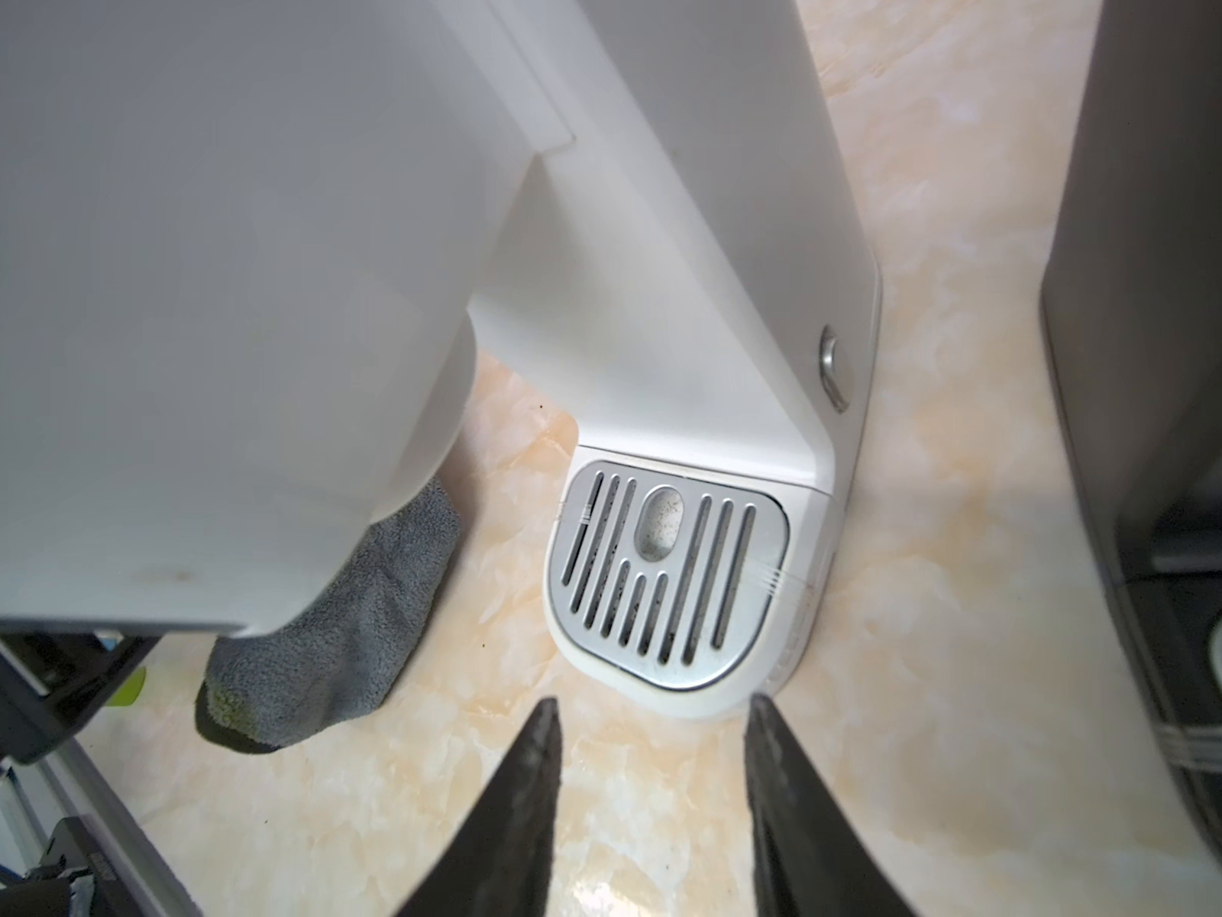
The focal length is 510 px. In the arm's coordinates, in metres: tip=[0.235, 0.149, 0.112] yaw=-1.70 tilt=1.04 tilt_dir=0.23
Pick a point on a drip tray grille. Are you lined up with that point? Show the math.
Drip tray grille: pixel (665, 558)
Where the gripper would land, going straight down: (807, 730)
Error right in the image: about -0.039 m
Error up in the image: about 0.052 m
Image right, in the arm's axes = (cos(yaw), sin(yaw)) = (cos(-1.70), sin(-1.70)) = (-0.129, -0.992)
Image up, in the arm's axes = (-sin(yaw), cos(yaw)) = (0.992, -0.129)
Move = error right * image right + error up * image up = -0.039 * (-0.129, -0.992) + 0.052 * (0.992, -0.129) = (0.057, 0.032) m
Target = tip + move = (0.235, 0.149) + (0.057, 0.032) = (0.292, 0.181) m
Length of the move = sqrt(0.057^2 + 0.032^2) = 0.065 m
Lined up (within 0.02 m)? 0.065 >= 0.02, so no
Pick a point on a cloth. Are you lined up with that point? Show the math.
Cloth: pixel (308, 676)
Where the gripper would land, going straight down: (807, 730)
Error right in the image: about -0.234 m
Error up in the image: about 0.018 m
Image right, in the arm's axes = (cos(yaw), sin(yaw)) = (cos(-1.70), sin(-1.70)) = (-0.129, -0.992)
Image up, in the arm's axes = (-sin(yaw), cos(yaw)) = (0.992, -0.129)
Move = error right * image right + error up * image up = -0.234 * (-0.129, -0.992) + 0.018 * (0.992, -0.129) = (0.048, 0.230) m
Target = tip + move = (0.235, 0.149) + (0.048, 0.230) = (0.283, 0.379) m
Length of the move = sqrt(0.048^2 + 0.230^2) = 0.235 m
Lined up (within 0.02 m)? 0.235 >= 0.02, so no
